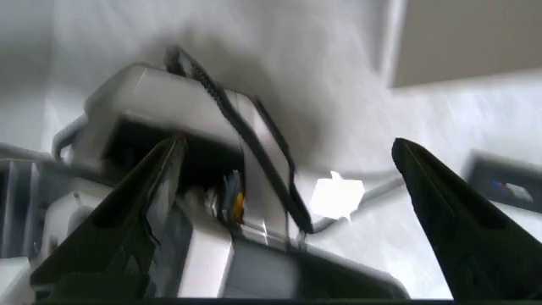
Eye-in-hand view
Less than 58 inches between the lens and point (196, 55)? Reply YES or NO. YES
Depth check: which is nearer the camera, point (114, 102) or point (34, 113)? Point (114, 102)
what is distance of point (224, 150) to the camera 20.4 inches
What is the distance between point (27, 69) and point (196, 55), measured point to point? 17.6 inches
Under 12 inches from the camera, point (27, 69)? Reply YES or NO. NO
